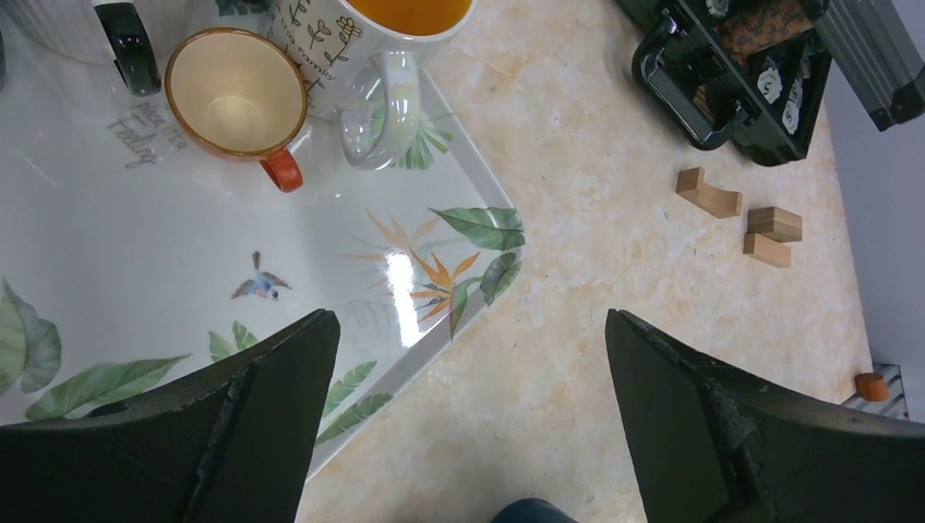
1. Tell me where the orange mug is, measured from the fingertips: x, y, z in cm, camera axes x forward, y right, z up.
(12.0, -13.7, 12.3)
2. Please provide the x, y, z coordinates, in cm, of the orange handle in a frame centered at the closed fingertips of the gripper and aligned with the camera (x forward, y right, z up).
(9.7, -9.9, 6.9)
